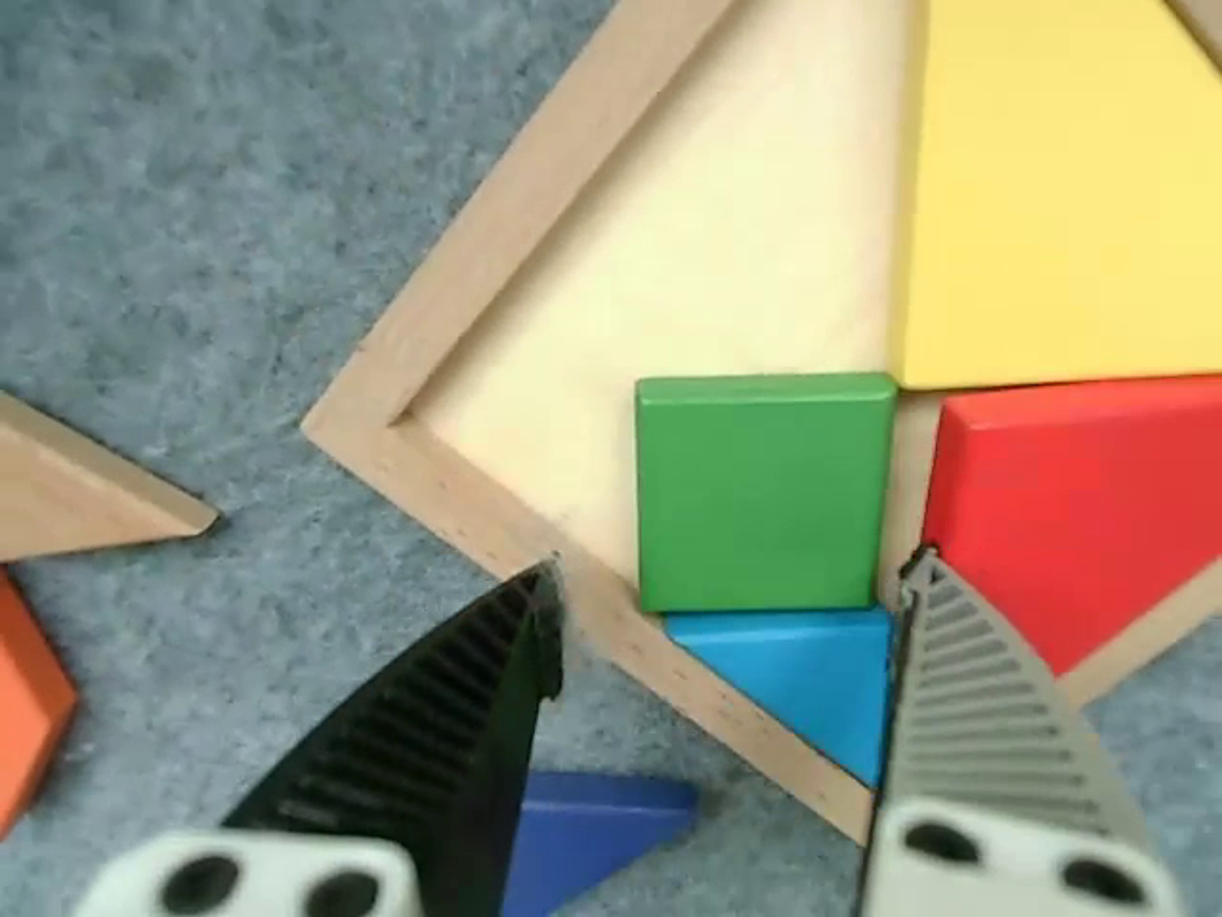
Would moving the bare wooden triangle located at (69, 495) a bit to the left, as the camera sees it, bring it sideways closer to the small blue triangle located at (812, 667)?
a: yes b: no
b
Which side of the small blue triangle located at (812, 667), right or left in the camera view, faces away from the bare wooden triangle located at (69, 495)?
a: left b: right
b
